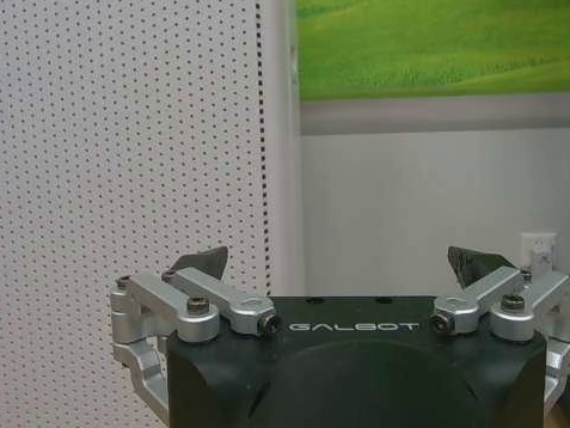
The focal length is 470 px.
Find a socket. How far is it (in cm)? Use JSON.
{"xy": [537, 245], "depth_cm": 113.8}
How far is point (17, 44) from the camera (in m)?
0.716
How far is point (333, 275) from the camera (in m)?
1.205
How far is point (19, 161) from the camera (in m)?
0.736
